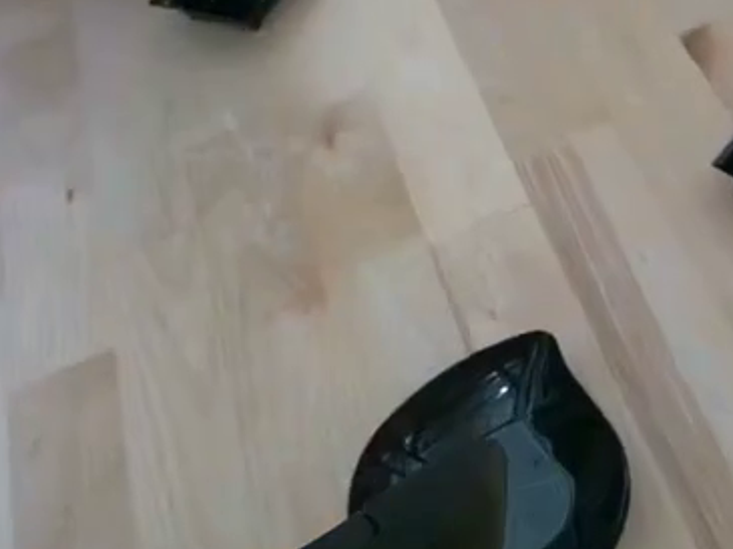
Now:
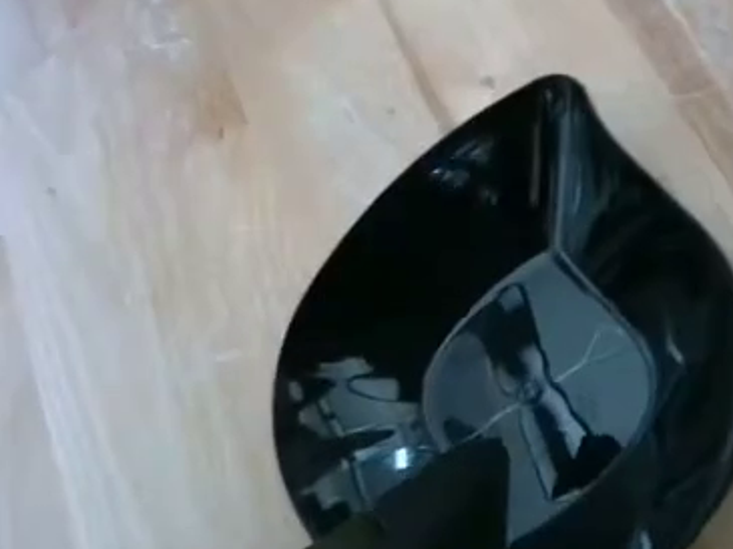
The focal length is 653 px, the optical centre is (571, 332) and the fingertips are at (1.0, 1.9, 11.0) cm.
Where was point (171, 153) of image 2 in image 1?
[266, 316]
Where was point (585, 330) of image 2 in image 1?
[538, 467]
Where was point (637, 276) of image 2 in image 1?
[570, 442]
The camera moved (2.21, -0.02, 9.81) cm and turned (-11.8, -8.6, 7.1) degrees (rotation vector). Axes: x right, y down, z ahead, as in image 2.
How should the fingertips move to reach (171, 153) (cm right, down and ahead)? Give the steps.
Same point in image 1: (266, 316)
Lens distortion: small
With the camera's turn undone = (266, 316) rotated by (11.8, 8.6, -7.1) degrees = (366, 215)
Parallax in x = 366 - 171 = 195 px
Pixels from centre = 366 - 571 = -205 px
Depth = (focal length * move right - pixels from centre * move ahead) / parallax = (653 * 2.21 - (-205) * 9.81) / 195 = (1443.13 - (-2011.05)) / 195 = 3454.18 / 195 = 17.7 cm
Right of the camera: about -11.0 cm
Down from the camera: about -4.9 cm
From the fingertips = (right, down, depth) - fingertips = (-11.0, -4.9, 17.7) - (1.0, 1.9, 11.0) = (-12.0, -6.8, 6.7) cm
Would closing now pinch that exact spot? no
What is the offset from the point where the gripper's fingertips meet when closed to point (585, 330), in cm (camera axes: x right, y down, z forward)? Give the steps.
Same point in image 1: (538, 467)
Lens distortion: small
With the camera's turn undone = (538, 467) rotated by (11.8, 8.6, -7.1) degrees = (644, 328)
Parallax in x = 644 - 585 = 59 px
Pixels from centre = 644 - 571 = 73 px
Depth = (focal length * move right - pixels from centre * move ahead) / parallax = (653 * 2.21 - 73 * 9.81) / 59 = (1443.13 - 716.13) / 59 = 727 / 59 = 12.3 cm
Right of the camera = (x - centre x) * depth / focal length = (585 - 571) * 12.3 / 653 = 0.3 cm
Down from the camera = (y - centre y) * depth / focal length = (330 - 332) * 12.3 / 653 = 0.0 cm
From the fingertips = (right, down, depth) - fingertips = (0.3, 0.0, 12.3) - (1.0, 1.9, 11.0) = (-0.7, -1.9, 1.3) cm
Would closing now pinch that exact spot? no
